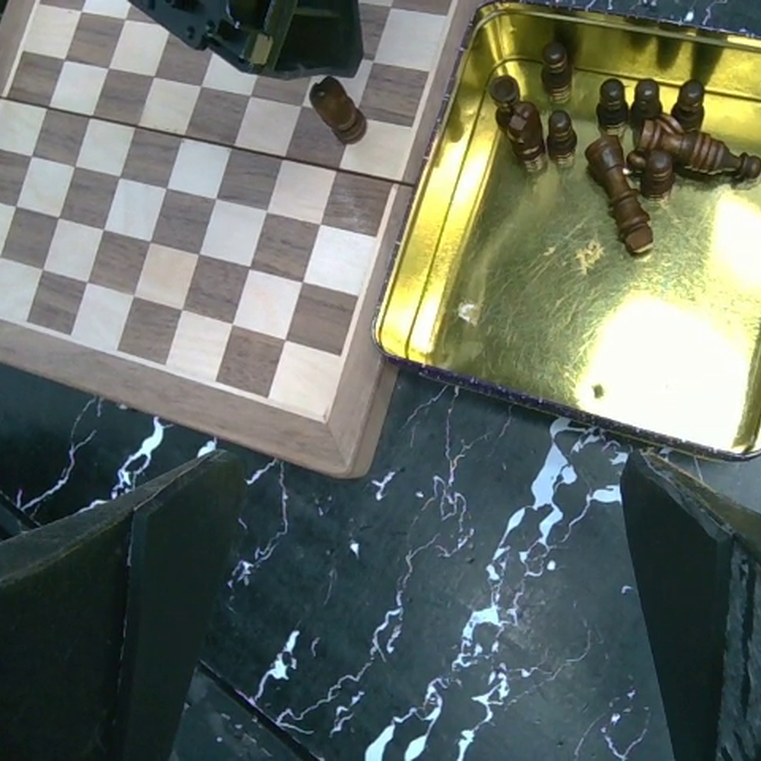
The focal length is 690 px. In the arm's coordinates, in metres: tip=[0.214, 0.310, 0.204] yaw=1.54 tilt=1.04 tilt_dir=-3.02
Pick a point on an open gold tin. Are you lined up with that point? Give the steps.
Open gold tin: pixel (614, 341)
Where the gripper would land if lowered straight down: (538, 481)
Offset right in the picture ~ 0.038 m
Offset up in the picture ~ 0.064 m
Picture right, in the arm's axes = (cos(yaw), sin(yaw)) = (cos(1.54), sin(1.54)) = (0.031, 1.000)
Picture up, in the arm's axes = (-sin(yaw), cos(yaw)) = (-1.000, 0.031)
Move = offset right * picture right + offset up * picture up = 0.038 * (0.031, 1.000) + 0.064 * (-1.000, 0.031) = (-0.063, 0.040) m
New position = tip + move = (0.214, 0.310) + (-0.063, 0.040) = (0.151, 0.350) m
Distance to move = sqrt((-0.063)**2 + 0.040**2) = 0.075 m
Lined up (within 0.02 m)? 0.075 >= 0.02, so no
